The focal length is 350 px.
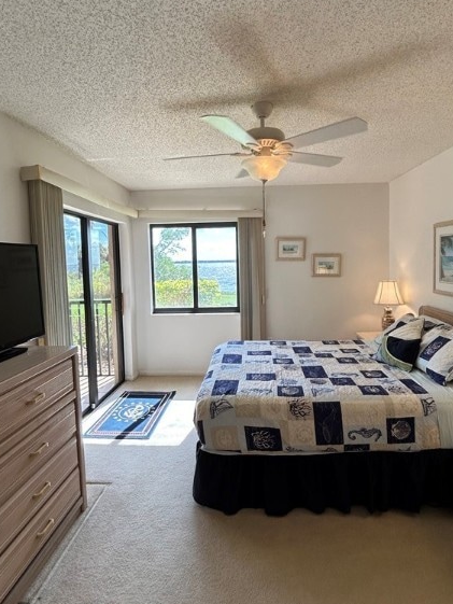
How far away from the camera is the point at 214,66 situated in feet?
5.67

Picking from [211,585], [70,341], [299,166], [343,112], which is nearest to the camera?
[211,585]

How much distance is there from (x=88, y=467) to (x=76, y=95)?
2.60 metres

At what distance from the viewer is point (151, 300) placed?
493 cm

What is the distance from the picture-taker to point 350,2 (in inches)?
50.3

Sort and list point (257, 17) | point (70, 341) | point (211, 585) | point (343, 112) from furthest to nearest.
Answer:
point (70, 341)
point (343, 112)
point (211, 585)
point (257, 17)

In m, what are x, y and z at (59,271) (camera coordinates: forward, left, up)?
(2.76, 1.28, 0.24)

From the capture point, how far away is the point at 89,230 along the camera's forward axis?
3759 mm

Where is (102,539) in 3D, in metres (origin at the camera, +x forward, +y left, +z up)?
(2.10, 0.70, -1.34)

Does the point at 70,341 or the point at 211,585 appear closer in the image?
the point at 211,585

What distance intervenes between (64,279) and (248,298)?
2438 millimetres

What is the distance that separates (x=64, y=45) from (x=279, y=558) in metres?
2.73

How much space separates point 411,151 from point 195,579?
141 inches

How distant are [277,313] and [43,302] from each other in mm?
2995

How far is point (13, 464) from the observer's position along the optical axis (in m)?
1.65

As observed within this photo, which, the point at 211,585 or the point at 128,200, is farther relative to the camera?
the point at 128,200

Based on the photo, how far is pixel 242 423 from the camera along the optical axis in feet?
7.40

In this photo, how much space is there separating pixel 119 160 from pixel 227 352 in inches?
83.1

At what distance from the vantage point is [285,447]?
87.3 inches

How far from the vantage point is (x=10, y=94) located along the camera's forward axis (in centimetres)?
202

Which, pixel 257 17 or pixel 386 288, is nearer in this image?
pixel 257 17

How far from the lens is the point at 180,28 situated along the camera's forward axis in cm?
144

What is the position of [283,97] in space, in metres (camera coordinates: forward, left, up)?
(2.07, -0.35, 1.25)
